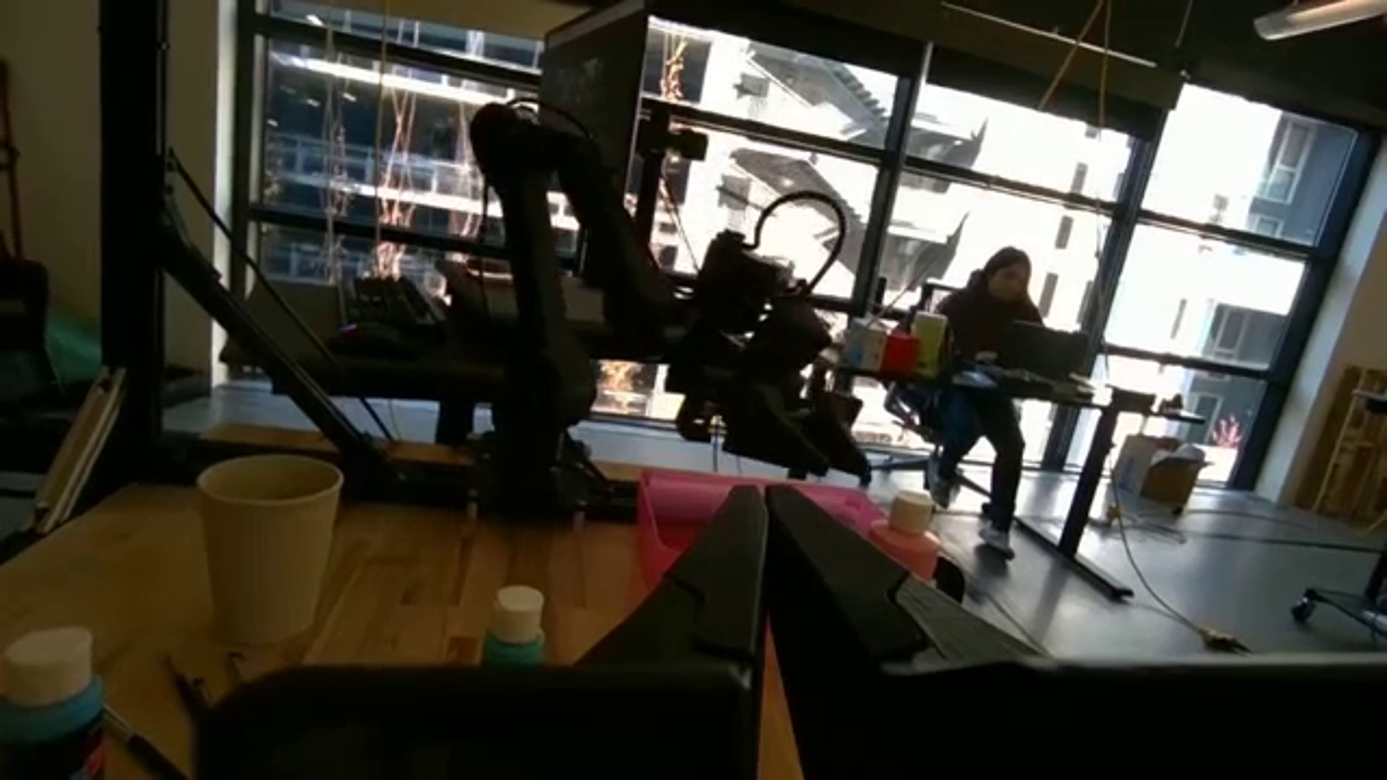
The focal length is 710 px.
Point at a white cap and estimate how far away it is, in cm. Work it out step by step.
Position in the image: (50, 653)
Endpoints: (46, 631), (53, 702)
Size in the image = sqrt((53 - 46)^2 + (702 - 631)^2) = 71 px
Actual size: about 2.9 cm
Distance from the camera = focal length * actual size / size in the image = 710 * 2.9 / 71 = 29.0 cm
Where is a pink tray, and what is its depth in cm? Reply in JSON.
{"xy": [681, 497], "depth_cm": 73.3}
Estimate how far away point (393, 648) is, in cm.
48.0
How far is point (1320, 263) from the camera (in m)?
4.120
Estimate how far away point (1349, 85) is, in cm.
368.5
